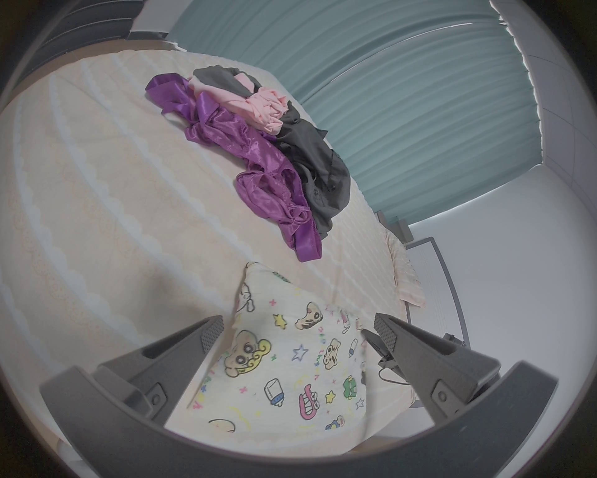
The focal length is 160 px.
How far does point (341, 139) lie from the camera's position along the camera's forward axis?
1226 mm

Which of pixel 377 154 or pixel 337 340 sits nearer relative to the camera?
pixel 337 340

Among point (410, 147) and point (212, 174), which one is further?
point (410, 147)

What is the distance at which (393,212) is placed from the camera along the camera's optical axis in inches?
67.34

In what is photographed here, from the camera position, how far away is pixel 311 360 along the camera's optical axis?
18.4 centimetres

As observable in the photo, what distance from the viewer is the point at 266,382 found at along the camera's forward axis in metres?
0.124

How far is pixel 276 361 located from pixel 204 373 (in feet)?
0.252

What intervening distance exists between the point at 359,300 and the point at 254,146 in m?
0.477

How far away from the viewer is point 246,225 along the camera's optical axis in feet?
0.766

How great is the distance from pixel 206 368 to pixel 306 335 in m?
0.127

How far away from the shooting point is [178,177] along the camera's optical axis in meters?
0.170

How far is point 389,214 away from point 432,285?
0.949 metres

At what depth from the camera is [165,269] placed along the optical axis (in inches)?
5.17

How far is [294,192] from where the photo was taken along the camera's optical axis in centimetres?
29.0

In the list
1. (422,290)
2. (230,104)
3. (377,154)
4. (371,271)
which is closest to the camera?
(230,104)

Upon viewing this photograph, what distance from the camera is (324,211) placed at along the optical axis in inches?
12.12

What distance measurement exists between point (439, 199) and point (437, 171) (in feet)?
1.146

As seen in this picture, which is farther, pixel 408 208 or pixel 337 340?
pixel 408 208

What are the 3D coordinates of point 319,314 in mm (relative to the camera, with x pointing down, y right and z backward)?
(109, 31, -219)

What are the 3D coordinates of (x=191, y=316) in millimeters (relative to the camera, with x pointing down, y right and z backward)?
(78, -107, -133)

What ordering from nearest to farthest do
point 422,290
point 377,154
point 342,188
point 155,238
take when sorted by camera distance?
point 155,238 < point 342,188 < point 422,290 < point 377,154

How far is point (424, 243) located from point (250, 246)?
1.821 m

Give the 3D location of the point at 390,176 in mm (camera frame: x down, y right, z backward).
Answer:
(-602, 901, -1368)
